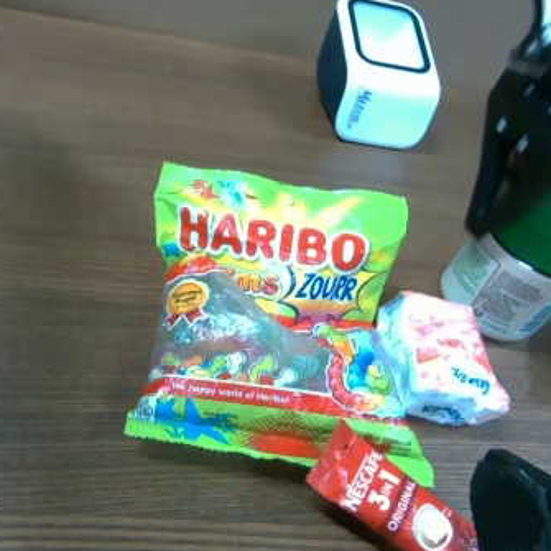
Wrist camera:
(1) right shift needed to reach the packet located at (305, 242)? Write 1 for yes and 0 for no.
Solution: 1
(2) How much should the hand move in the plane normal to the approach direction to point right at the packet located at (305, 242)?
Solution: Move 0.06 metres right and 0.03 metres down.
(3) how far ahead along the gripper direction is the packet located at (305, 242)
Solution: It's 0.20 metres.
